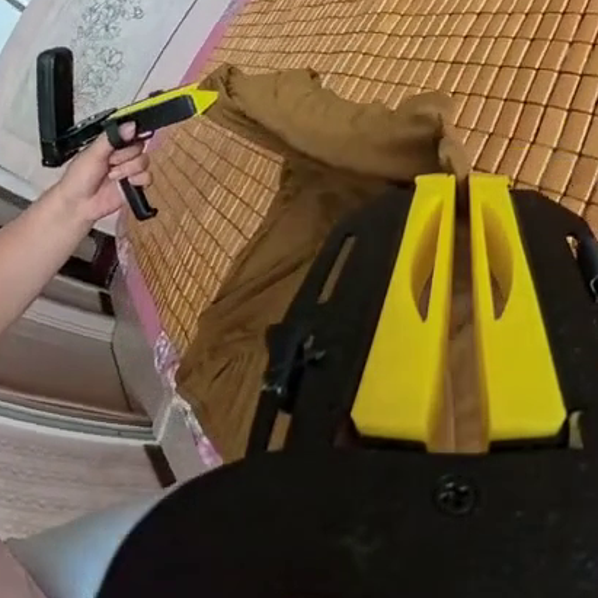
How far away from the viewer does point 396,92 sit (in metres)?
0.431

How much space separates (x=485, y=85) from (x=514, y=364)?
376 millimetres

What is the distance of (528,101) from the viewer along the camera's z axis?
0.294 metres

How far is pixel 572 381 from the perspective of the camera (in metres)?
0.058

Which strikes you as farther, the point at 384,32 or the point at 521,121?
the point at 384,32

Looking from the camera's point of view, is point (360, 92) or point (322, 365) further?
point (360, 92)

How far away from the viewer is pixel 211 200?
0.714 m

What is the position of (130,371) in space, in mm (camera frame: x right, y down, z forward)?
(-948, 431, 2322)

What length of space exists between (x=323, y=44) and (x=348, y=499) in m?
0.681

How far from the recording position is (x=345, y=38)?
53.7 cm

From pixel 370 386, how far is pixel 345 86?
52.8 cm

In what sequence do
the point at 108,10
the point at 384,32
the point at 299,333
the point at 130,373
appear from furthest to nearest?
the point at 130,373, the point at 108,10, the point at 384,32, the point at 299,333

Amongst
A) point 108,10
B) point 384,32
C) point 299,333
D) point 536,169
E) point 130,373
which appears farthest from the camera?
point 130,373

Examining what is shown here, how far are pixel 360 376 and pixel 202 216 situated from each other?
695 mm

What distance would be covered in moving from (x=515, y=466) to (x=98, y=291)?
10.568 feet

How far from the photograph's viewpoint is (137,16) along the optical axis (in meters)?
0.967

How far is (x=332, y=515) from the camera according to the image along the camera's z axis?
0.179 feet

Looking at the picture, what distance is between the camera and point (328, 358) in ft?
0.253

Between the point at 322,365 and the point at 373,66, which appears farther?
the point at 373,66

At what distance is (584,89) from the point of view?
250mm

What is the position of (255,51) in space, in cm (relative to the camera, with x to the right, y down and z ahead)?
(-12.6, -50.7, 78.6)

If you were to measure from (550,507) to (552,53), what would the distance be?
39.6cm

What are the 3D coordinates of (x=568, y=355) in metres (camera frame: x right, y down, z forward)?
(0.045, 0.013, 0.061)
